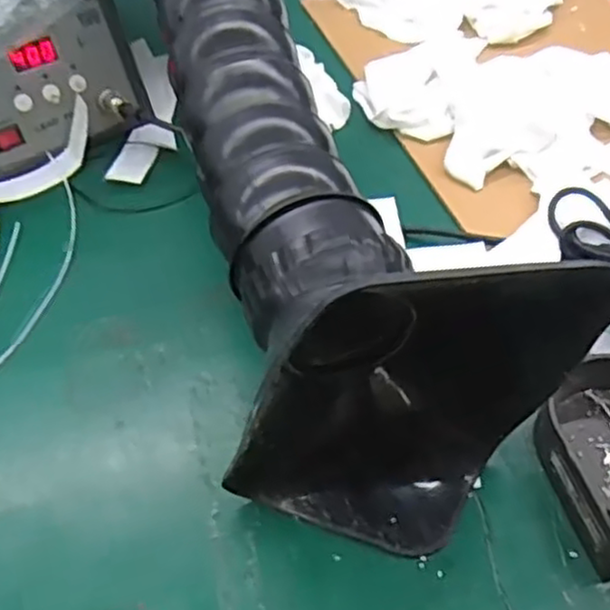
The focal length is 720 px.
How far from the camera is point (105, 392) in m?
0.403

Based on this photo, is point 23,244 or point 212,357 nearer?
point 212,357

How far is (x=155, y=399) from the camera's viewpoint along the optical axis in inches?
15.76

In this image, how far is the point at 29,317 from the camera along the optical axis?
0.448m

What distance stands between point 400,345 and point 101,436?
164 mm

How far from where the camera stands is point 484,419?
352 millimetres

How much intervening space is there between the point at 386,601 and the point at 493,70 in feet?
1.322

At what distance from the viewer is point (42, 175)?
524mm

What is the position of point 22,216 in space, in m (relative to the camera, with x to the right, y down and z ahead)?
(-0.186, -0.058, 0.499)

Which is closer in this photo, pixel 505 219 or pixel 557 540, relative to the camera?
pixel 557 540

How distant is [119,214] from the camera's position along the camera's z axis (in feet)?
1.640

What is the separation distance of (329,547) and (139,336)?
170 mm

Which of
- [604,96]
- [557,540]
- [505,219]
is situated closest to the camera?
[557,540]

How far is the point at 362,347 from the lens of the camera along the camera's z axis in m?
0.352

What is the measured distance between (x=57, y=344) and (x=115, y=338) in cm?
3.3

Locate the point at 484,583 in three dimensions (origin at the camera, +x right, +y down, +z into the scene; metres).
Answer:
(0.081, 0.126, 0.319)

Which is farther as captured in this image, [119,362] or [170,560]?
[119,362]

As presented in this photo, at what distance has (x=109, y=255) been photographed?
477 millimetres

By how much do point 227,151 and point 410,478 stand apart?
190 millimetres

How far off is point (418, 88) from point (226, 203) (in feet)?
0.815

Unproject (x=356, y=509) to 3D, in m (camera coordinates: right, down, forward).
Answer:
(0.025, 0.099, 0.344)

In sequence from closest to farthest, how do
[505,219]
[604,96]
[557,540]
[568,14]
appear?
1. [557,540]
2. [505,219]
3. [604,96]
4. [568,14]

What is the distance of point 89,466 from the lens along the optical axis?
0.374 meters
